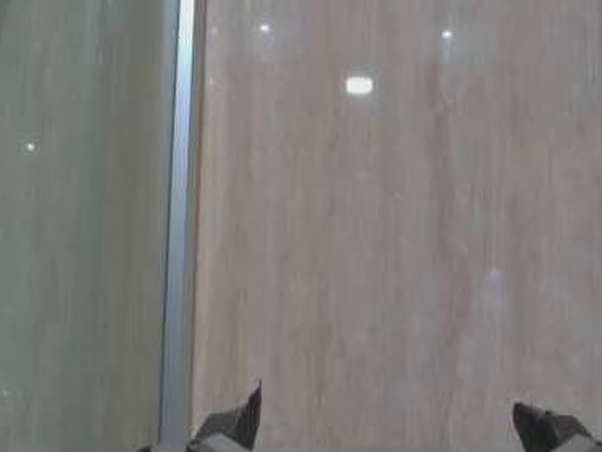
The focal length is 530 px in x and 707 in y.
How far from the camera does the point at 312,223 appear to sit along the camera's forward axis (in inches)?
29.09

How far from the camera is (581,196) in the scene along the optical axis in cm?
69.6

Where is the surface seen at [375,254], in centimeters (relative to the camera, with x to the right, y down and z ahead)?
(10.4, 3.0, 72.1)

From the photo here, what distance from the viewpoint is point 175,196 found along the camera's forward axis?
0.658 metres

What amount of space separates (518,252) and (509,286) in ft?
0.128

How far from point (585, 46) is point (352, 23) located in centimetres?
34.5

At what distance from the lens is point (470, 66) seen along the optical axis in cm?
74.7

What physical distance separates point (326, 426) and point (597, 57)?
56.0 cm

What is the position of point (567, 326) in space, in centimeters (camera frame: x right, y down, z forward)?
(36.4, 10.4, 67.0)

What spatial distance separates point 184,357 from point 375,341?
247 millimetres

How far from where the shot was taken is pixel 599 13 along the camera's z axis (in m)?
0.735

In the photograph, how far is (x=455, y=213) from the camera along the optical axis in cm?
71.5

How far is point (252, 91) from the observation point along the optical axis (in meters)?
0.780

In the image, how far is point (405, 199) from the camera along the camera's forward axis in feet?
2.387

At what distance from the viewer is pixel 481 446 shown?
66.1 centimetres

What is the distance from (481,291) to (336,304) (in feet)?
0.659

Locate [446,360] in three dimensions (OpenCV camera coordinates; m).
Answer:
(0.197, 0.137, 0.685)

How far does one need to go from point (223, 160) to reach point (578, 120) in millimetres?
513
